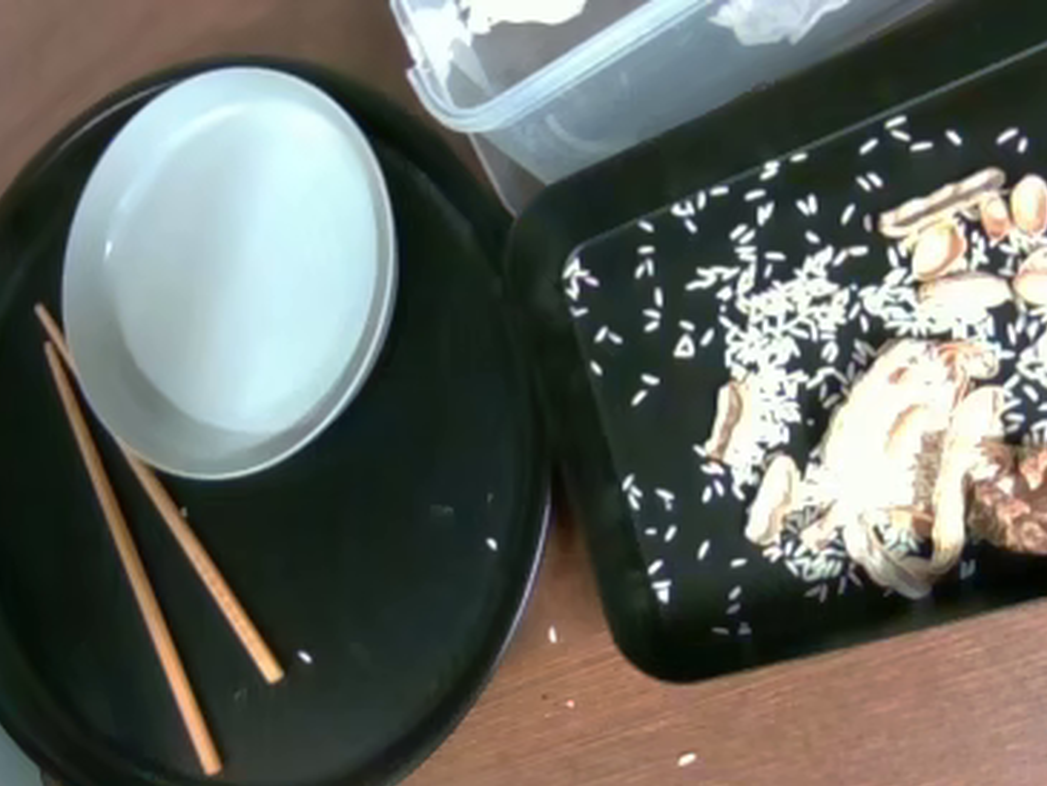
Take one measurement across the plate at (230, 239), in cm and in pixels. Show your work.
Actual size ≈ 18.7 cm
Opposite edges: (229, 70), (229, 474)
Apparent size = 474 − 70 = 404 px
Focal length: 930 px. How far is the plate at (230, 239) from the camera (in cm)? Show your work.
Distance = focal length × actual size ÷ apparent size = 930 × 18.7 ÷ 404 = 43.0 cm
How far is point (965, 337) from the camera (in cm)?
31.9
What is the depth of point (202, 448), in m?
0.444
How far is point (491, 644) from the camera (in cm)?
37.7
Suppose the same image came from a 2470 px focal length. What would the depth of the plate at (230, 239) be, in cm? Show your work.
Distance = focal length × actual size ÷ apparent size = 2470 × 18.7 ÷ 404 = 114.3 cm
